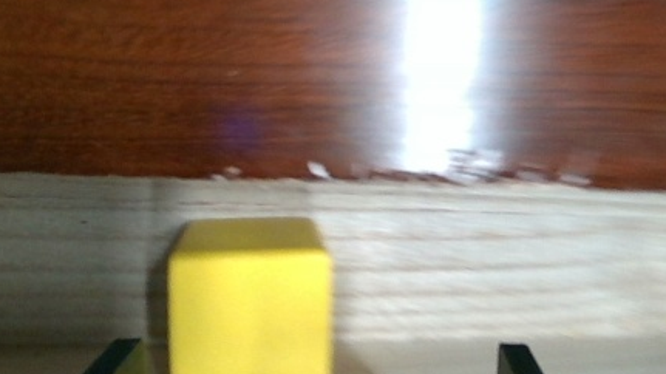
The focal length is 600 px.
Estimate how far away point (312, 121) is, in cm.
14.3
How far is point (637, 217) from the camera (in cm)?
25.7
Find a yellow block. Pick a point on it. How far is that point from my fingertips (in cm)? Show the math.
Where the fingertips would meet: pixel (327, 357), depth ≈ 16.4 cm
Yellow block: pixel (248, 280), depth ≈ 17.9 cm
Ahead = object depth - fingertip depth = 17.9 - 16.4 = 1.5 cm
Right of the fingertips ≈ -2.5 cm
Down from the fingertips ≈ -1.8 cm
Straight-line distance = sqrt(ahead^2 + right^2 + down^2) = sqrt(1.5^2 + (-2.5)^2 + (-1.8)^2) = 3.4 cm
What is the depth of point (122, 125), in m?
0.136
